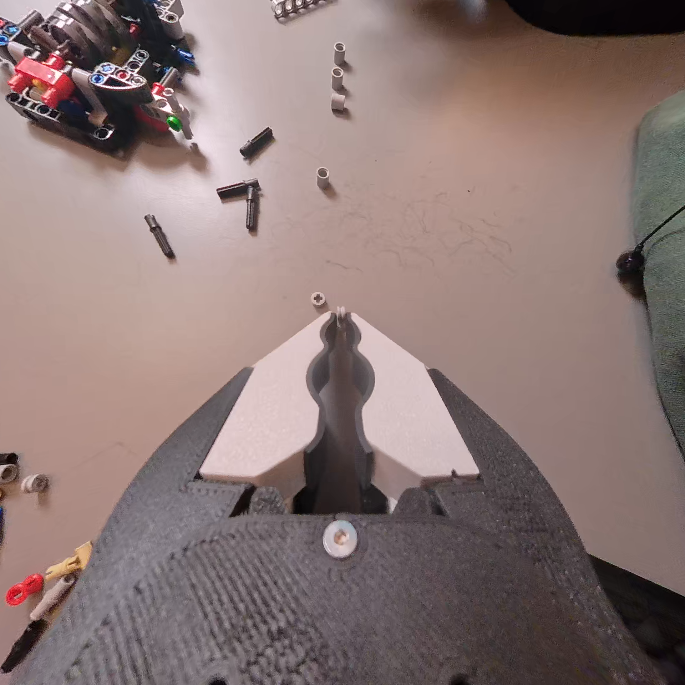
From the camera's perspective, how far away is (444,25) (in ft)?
0.68

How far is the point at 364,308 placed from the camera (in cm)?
16.1

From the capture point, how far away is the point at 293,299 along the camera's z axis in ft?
0.52

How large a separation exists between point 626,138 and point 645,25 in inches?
4.07

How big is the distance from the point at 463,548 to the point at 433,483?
1.5 cm

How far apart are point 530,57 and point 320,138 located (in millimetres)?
173

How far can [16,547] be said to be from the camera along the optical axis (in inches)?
4.85

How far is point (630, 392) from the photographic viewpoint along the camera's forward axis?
167 millimetres

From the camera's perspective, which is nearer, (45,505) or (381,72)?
(45,505)

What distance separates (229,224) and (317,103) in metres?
0.10

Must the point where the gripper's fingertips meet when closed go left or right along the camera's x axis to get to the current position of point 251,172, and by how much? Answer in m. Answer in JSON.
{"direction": "left", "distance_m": 0.053}

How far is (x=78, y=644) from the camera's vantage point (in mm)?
41

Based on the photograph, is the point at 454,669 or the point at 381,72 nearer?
the point at 454,669

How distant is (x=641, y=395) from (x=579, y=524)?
84mm

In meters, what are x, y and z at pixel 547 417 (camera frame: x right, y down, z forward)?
(0.114, 0.041, 0.159)

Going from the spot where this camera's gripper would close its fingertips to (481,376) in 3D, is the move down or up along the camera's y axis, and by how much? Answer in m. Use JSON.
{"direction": "down", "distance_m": 0.033}

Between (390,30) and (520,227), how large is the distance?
0.17 metres

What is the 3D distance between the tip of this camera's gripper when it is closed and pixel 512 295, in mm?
104

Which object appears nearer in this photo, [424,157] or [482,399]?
[482,399]

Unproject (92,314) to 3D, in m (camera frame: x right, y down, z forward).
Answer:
(-0.125, -0.014, 0.145)

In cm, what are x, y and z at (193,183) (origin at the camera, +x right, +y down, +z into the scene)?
(-8.5, -9.0, 16.3)

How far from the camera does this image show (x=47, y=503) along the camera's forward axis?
0.13m

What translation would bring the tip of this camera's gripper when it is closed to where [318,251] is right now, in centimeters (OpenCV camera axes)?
(-1.4, -3.7, 1.2)

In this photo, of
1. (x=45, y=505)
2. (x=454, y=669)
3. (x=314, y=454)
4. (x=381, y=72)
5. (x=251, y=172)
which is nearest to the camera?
(x=454, y=669)

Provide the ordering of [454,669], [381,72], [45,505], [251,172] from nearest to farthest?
[454,669] → [45,505] → [251,172] → [381,72]

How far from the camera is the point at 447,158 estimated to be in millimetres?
186

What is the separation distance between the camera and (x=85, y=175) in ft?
0.52
